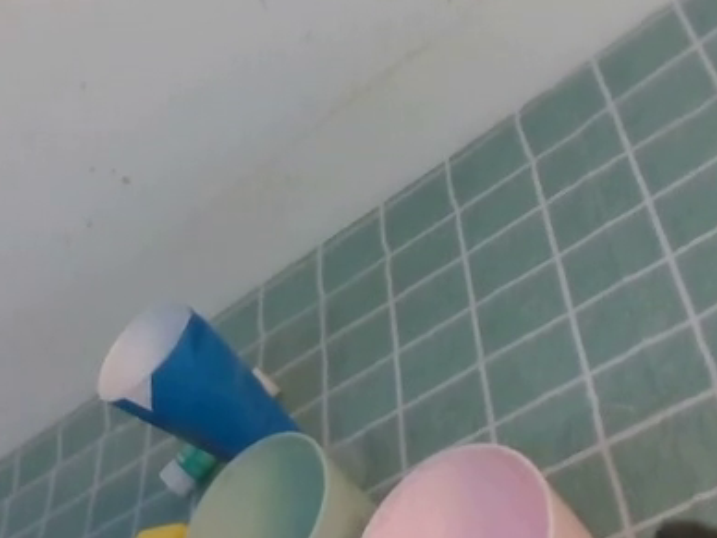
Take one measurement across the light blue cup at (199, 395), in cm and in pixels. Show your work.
Actual size: about 4.7 cm
Edge pixels: (178, 435), (226, 346)
Size in the image = sqrt((226 - 178)^2 + (435 - 346)^2) = 101 px
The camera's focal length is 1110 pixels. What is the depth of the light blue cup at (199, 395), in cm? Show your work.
Depth = focal length * actual size / size in the image = 1110 * 4.7 / 101 = 51.7 cm
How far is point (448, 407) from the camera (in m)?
0.47
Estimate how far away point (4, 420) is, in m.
0.72
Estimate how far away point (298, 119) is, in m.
0.58
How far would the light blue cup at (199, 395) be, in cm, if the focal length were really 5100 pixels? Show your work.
Depth = focal length * actual size / size in the image = 5100 * 4.7 / 101 = 237.3 cm
